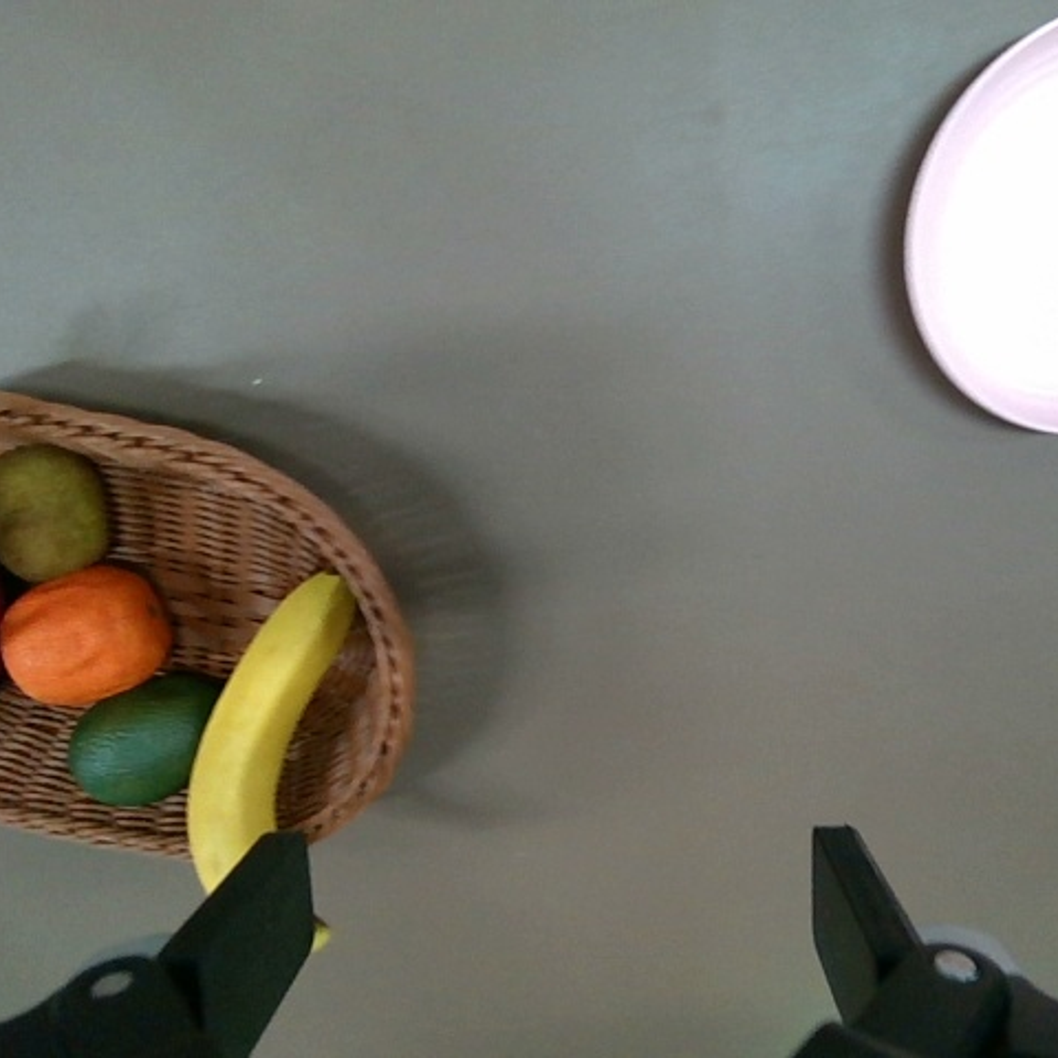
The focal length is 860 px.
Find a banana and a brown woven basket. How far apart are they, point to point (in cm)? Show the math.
Banana: pixel (292, 651), depth ≈ 44.2 cm
Brown woven basket: pixel (219, 527), depth ≈ 46.6 cm
Gap in the image plane ≈ 8.1 cm
Depth gap = 46.6 − 44.2 = 2.4 cm
Total distance = √(gap in the image plane² + depth gap²) = √(8.1² + 2.4²) = 8.4 cm
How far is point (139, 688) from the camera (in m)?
0.457
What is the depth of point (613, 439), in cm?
46.2
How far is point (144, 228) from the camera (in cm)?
43.2
